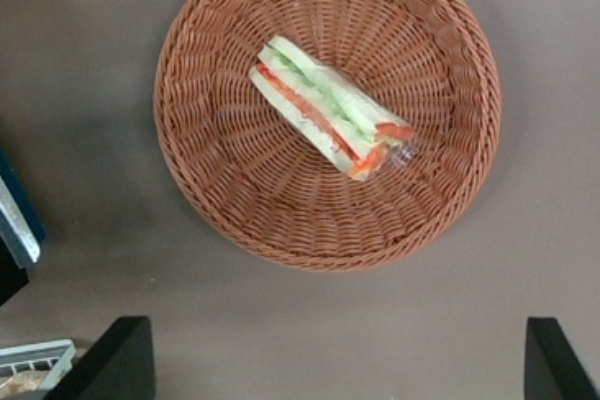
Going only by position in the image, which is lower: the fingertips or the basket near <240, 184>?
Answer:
the fingertips
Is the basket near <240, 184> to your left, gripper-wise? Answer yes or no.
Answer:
yes
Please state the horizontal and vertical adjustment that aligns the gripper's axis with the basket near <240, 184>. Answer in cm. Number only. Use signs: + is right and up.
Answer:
[-12.6, -7.5]
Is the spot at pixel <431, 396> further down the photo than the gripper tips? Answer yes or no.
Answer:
yes
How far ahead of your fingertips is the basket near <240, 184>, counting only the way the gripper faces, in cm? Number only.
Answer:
42.2
